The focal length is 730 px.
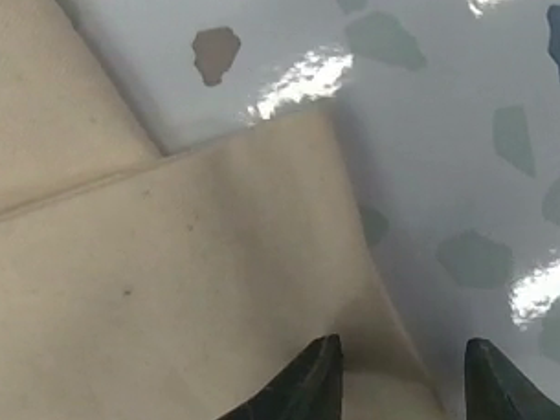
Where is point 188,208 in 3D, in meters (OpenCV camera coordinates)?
(-0.017, 0.000, 0.145)

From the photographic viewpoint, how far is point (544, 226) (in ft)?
0.46

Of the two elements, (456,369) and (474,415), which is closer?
(474,415)

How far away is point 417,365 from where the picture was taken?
0.489ft

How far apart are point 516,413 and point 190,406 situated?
0.08 metres

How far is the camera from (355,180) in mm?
143

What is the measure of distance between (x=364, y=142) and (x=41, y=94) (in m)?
0.06

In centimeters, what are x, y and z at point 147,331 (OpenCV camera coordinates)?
(-2.7, 2.5, 15.3)

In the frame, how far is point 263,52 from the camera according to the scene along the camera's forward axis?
0.461ft

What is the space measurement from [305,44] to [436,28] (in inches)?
0.97

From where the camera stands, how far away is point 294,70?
14.1 cm

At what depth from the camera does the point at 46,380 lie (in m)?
0.16

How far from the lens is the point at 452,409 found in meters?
0.15

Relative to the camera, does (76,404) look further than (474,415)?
Yes

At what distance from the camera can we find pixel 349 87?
14.0 cm

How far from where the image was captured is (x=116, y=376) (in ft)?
0.52

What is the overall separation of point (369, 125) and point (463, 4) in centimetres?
2.8

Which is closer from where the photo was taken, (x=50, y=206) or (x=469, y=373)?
(x=469, y=373)

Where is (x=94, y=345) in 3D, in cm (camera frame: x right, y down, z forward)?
(-3.8, 2.8, 15.6)

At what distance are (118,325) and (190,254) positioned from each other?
22mm

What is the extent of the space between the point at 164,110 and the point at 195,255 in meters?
0.03
